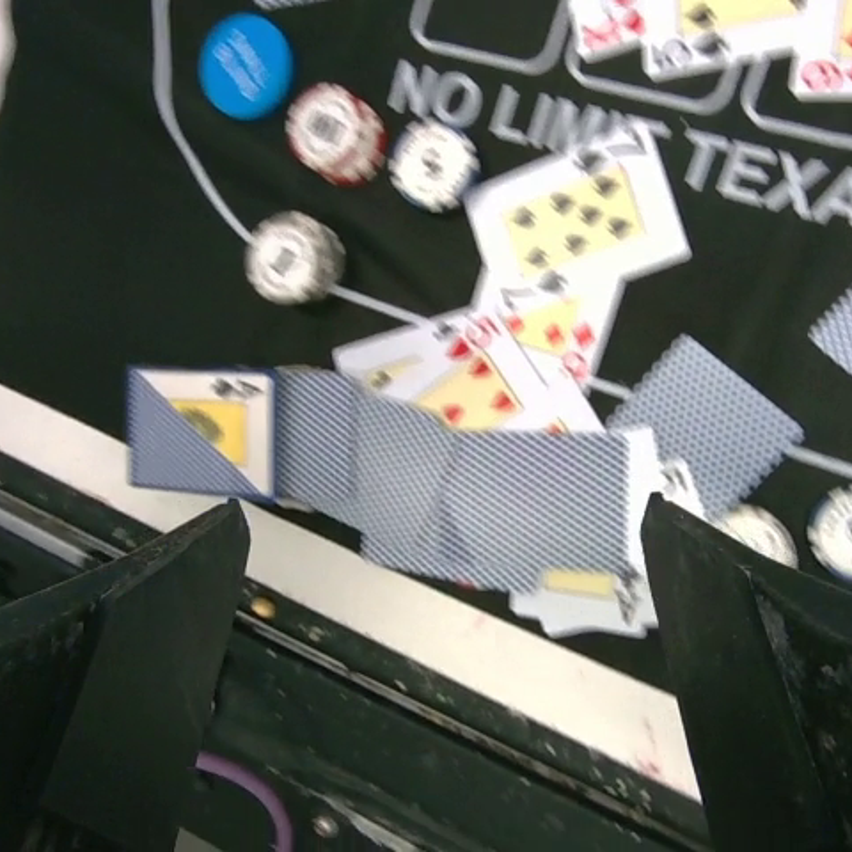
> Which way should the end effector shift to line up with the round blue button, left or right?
Left.
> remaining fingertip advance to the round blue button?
11.5in.
